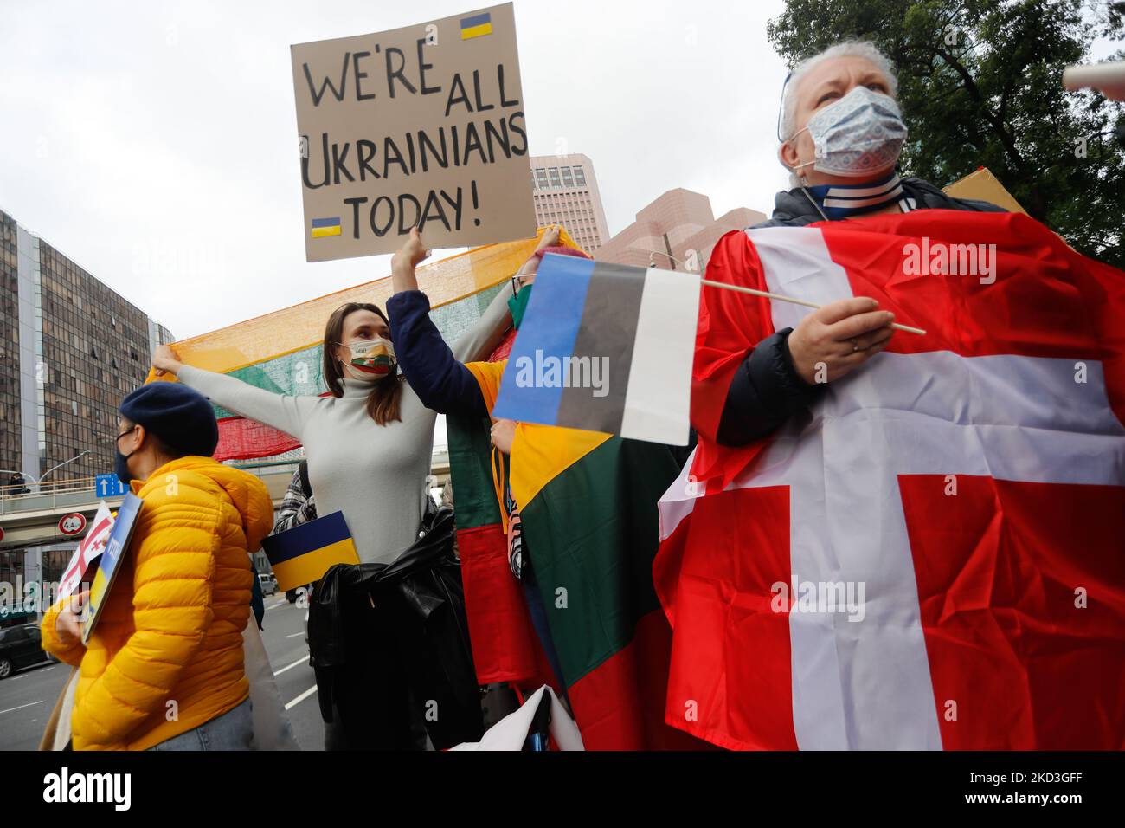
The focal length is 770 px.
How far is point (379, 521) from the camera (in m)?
1.460
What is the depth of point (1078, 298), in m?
0.905
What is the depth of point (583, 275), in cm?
90.1
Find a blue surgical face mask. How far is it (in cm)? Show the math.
Position in the image: (856, 135)
Edge pixels: (795, 168), (901, 116)
Size in pixels = √((901 − 795)² + (168 − 116)²) = 118 px
Real size ≈ 15.9 cm
Distance from the camera = focal length × real size ÷ size in pixels = 770 × 15.9 ÷ 118 = 103.8 cm
